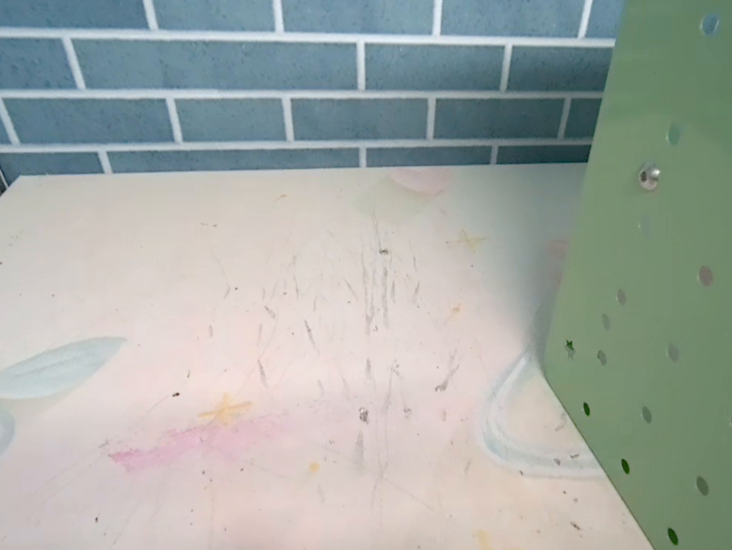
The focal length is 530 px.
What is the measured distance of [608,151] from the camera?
195mm

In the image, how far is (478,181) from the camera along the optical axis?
1.442ft

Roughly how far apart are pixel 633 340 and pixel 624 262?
2.8 cm

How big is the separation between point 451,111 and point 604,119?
0.294m

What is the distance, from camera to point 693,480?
166 millimetres

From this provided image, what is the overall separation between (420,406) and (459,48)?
31.0 centimetres

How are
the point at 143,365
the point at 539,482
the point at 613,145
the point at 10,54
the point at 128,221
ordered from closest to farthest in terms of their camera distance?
the point at 613,145 < the point at 539,482 < the point at 143,365 < the point at 128,221 < the point at 10,54

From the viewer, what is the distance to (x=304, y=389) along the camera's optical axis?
270mm

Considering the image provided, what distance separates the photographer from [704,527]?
0.535 feet

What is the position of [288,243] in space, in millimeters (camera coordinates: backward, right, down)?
(-374, -51, -18)

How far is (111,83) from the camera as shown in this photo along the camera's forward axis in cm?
45.2

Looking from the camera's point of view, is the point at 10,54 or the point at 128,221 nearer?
the point at 128,221

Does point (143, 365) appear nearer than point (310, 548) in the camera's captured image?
No

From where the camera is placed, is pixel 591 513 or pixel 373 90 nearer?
pixel 591 513

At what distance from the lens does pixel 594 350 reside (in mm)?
218

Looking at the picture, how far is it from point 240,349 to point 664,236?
215mm

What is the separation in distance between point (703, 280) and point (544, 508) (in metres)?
0.109

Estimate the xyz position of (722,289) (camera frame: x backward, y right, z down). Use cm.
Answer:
(-14.8, 10.9, 0.5)

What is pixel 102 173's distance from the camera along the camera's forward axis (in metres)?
0.493

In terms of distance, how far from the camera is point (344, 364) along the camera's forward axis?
28.2cm

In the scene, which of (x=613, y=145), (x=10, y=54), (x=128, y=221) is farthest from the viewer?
(x=10, y=54)

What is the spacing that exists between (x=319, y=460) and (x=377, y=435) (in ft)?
0.093

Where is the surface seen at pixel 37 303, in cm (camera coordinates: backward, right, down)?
(-33.4, -18.9, 1.7)
